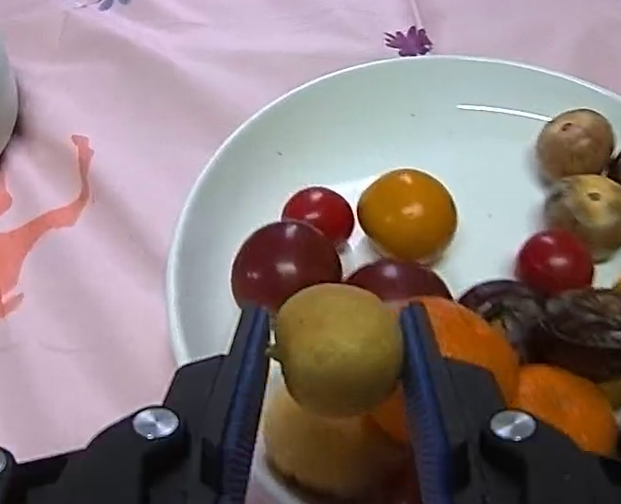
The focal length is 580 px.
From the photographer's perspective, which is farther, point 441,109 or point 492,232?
point 441,109

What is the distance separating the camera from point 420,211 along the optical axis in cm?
21.5

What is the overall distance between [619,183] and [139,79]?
10.42 inches

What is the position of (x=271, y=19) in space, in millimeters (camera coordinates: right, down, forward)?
(-26, -153, 355)

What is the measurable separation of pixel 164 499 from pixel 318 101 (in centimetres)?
22.6

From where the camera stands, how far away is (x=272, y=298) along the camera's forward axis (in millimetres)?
195

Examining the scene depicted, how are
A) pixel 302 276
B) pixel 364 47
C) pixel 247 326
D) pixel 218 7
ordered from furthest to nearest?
pixel 218 7 > pixel 364 47 > pixel 302 276 > pixel 247 326

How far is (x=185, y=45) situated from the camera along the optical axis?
1.102 ft

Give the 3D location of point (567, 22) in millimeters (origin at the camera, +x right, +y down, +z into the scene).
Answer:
(182, -158, 352)

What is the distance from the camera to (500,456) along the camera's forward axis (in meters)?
0.078

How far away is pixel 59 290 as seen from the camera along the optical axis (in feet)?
0.765

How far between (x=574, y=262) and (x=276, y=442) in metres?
0.129

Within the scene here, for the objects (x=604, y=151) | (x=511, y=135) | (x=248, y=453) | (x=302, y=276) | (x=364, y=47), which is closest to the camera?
(x=248, y=453)

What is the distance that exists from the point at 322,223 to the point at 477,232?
0.074m

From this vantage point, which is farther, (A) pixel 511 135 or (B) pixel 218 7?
(B) pixel 218 7

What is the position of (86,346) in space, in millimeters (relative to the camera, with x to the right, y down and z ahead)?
(-90, 40, 217)

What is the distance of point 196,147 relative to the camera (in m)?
0.283

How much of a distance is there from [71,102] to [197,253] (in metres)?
0.158

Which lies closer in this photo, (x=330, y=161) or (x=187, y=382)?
(x=187, y=382)

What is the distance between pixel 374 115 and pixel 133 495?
0.781 ft

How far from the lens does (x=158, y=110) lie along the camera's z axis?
11.79 inches

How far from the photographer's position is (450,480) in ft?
0.255

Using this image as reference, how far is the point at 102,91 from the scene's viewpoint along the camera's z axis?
0.313 meters
